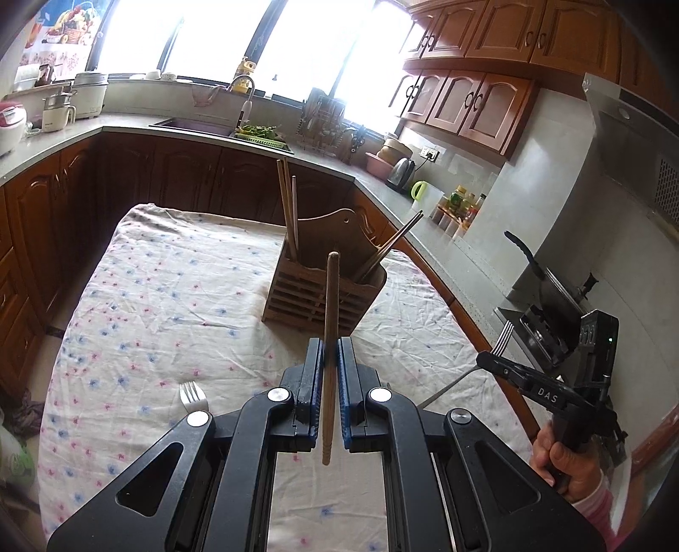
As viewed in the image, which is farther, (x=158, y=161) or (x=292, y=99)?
(x=292, y=99)

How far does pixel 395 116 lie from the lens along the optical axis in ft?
5.051

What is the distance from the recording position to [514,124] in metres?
0.721

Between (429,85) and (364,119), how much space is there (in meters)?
0.684

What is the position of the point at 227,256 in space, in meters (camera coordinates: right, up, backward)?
(-0.189, 0.043, -0.477)

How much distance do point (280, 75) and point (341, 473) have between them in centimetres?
210.3

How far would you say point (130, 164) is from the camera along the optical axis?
3.157ft

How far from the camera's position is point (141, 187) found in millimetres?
1063

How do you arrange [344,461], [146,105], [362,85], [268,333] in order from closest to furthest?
[344,461] → [268,333] → [146,105] → [362,85]

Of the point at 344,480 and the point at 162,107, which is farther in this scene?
the point at 162,107

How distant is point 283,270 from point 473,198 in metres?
1.291

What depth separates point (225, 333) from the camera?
34.0 cm

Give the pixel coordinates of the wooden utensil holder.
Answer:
[323, 293]

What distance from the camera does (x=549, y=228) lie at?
2.157ft

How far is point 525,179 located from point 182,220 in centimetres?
115.0

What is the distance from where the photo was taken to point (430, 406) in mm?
368

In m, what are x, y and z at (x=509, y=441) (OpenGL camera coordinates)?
(0.354, -0.316, -0.340)

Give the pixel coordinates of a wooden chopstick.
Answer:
[330,323]

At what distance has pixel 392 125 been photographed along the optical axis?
1.876 meters
